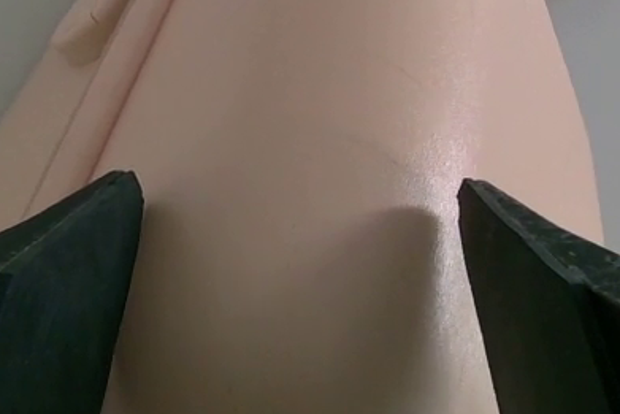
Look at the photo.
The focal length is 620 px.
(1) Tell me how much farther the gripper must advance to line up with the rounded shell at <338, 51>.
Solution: Approximately 3.4cm
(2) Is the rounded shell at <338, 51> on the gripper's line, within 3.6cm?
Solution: Yes
